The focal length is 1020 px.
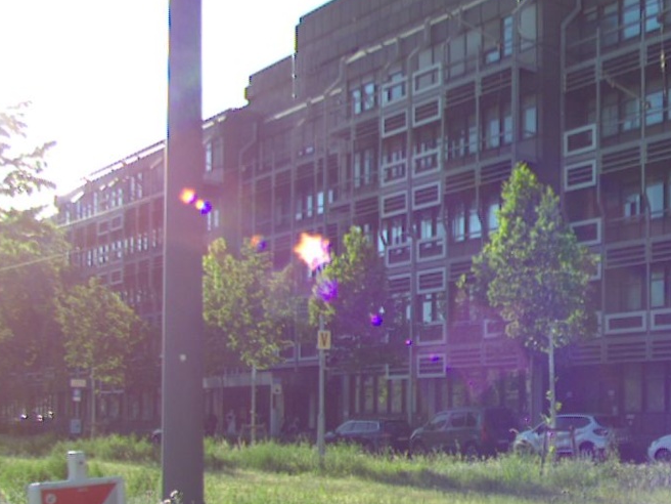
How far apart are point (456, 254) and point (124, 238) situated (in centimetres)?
3740

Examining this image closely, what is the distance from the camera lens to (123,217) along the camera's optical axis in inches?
3167

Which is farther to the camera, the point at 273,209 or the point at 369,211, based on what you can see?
the point at 273,209

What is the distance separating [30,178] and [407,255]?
1510 inches

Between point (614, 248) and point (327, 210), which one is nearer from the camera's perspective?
point (614, 248)

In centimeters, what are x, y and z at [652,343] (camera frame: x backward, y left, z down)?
(-4071, -1310, 356)

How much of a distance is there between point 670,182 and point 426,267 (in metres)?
12.8

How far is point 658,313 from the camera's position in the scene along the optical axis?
134 ft

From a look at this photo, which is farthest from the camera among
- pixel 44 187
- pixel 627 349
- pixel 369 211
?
pixel 369 211

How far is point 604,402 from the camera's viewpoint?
145 feet

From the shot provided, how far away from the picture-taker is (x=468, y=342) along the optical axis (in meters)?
48.1

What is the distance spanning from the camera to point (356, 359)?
147 ft

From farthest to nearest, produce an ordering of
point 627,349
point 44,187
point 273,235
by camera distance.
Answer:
point 273,235, point 627,349, point 44,187

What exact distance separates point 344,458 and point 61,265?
212 ft

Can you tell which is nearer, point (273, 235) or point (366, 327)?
point (366, 327)

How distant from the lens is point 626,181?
44.3m

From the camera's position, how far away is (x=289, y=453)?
78.2 feet

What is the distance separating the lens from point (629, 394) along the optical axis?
142 feet

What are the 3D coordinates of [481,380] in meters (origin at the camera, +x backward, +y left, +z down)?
(-47.15, -6.87, 5.79)

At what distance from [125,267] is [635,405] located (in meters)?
46.3

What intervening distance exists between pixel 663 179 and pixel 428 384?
15.4m

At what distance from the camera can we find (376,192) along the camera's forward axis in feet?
174

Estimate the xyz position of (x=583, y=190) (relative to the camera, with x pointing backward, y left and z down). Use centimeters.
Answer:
(-4463, -1097, -271)
